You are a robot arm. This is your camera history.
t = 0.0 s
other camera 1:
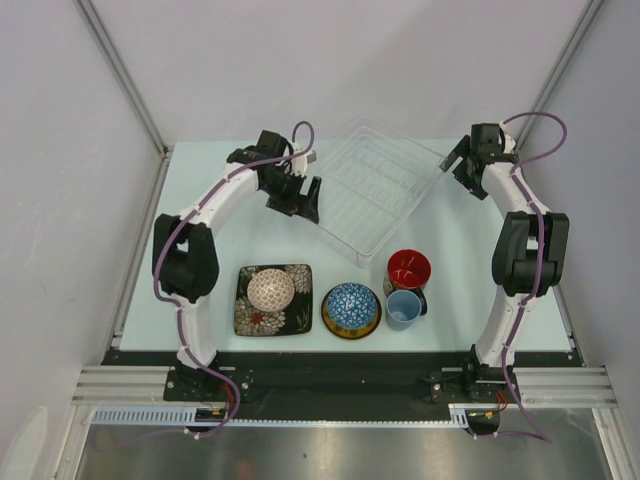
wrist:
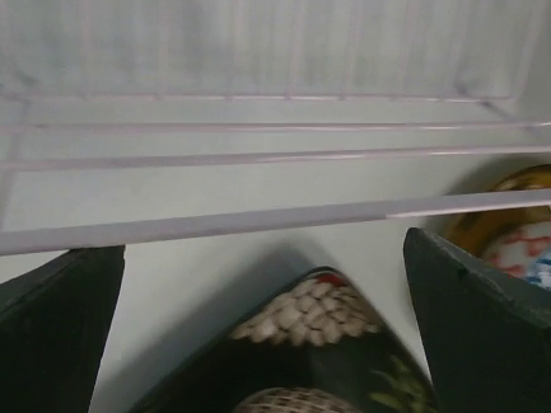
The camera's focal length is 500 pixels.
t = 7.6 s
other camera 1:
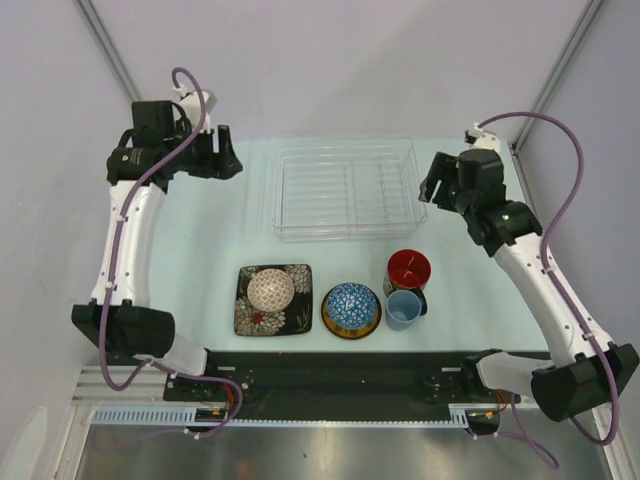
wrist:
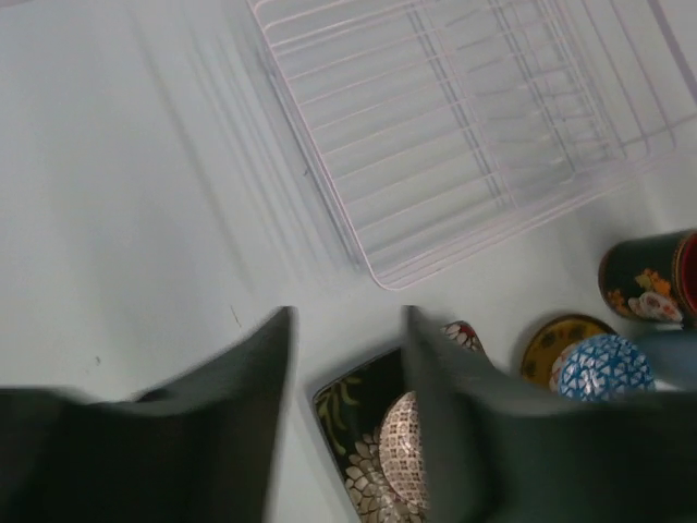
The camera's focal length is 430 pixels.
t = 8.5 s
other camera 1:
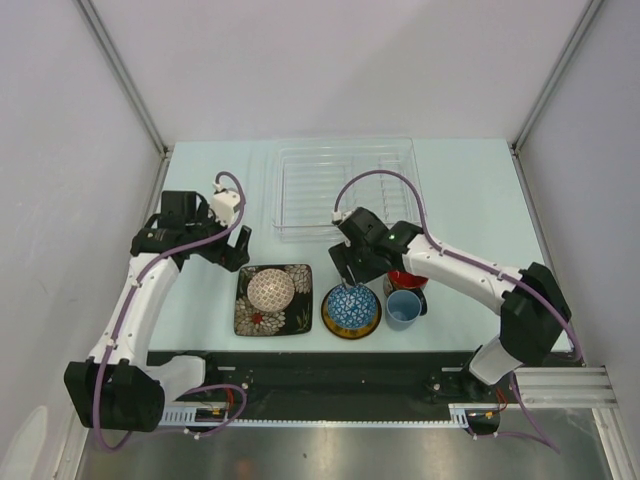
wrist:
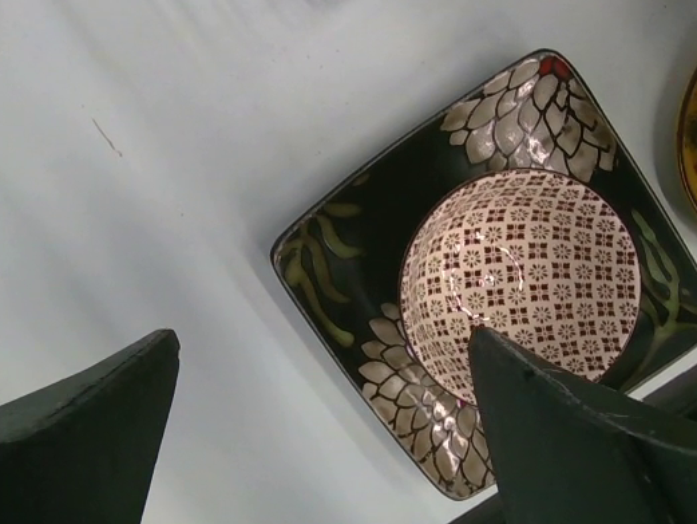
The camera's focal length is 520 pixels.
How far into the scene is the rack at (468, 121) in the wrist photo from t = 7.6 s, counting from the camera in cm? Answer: 51.1 cm
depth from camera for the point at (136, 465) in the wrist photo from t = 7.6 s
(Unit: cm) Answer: 5.3 cm
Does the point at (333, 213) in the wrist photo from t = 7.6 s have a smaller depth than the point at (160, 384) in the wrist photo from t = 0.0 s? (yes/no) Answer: no
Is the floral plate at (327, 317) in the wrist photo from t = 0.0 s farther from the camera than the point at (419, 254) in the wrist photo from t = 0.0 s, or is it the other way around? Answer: the floral plate at (327, 317) in the wrist photo from t = 0.0 s
